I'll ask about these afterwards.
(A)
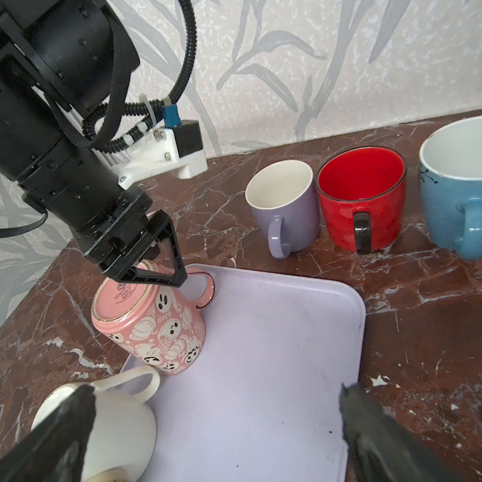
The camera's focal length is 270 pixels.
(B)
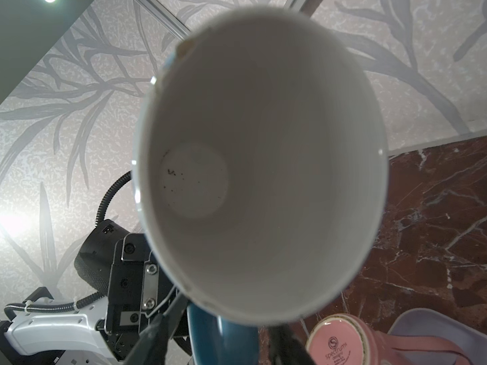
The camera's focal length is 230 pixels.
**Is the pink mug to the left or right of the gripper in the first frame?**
Left.

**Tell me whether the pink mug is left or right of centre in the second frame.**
Right.

